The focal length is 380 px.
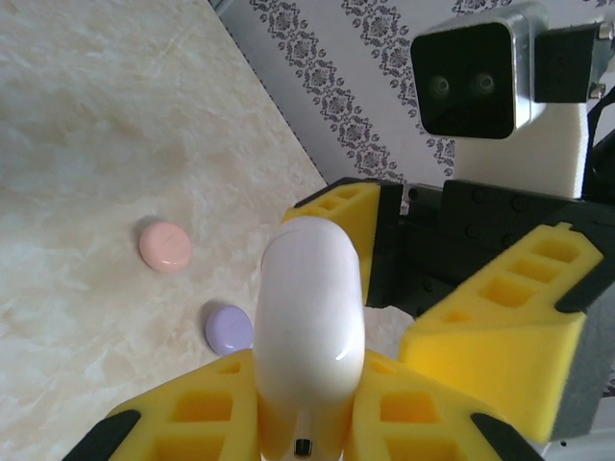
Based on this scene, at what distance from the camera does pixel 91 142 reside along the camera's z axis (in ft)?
1.139

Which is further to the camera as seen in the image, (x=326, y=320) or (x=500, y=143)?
(x=500, y=143)

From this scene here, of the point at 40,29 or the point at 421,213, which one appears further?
the point at 40,29

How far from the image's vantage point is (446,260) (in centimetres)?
16.8

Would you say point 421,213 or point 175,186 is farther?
point 175,186

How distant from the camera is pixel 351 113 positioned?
2.257 feet

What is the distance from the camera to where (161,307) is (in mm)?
327

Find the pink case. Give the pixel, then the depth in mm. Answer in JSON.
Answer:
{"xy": [164, 245], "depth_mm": 335}

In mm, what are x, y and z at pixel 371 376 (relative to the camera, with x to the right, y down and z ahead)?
(14, 28, 74)

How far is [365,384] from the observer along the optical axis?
0.233 ft

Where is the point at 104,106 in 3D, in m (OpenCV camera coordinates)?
(-0.198, -0.128, 0.377)

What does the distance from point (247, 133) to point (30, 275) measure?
1.185 ft

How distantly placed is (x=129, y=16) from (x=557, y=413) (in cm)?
56.6

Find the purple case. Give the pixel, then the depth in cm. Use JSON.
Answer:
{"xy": [229, 327], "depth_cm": 34.7}

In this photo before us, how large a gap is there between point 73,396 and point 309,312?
25.8 centimetres

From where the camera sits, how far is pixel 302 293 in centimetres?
6.6

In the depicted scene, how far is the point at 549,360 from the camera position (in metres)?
0.081

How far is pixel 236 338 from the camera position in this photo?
0.349 meters

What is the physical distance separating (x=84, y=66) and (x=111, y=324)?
0.876ft
